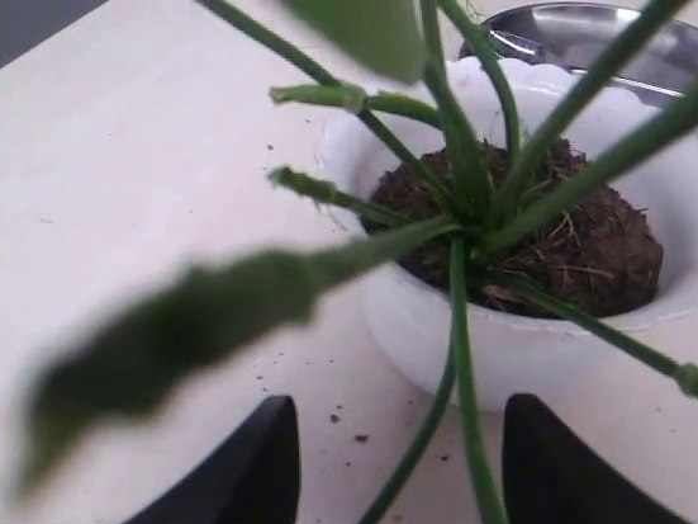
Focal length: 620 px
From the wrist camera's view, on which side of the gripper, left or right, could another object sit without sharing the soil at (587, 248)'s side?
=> Left
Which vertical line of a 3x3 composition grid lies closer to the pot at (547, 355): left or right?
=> Right
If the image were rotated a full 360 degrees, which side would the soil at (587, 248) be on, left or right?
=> Right
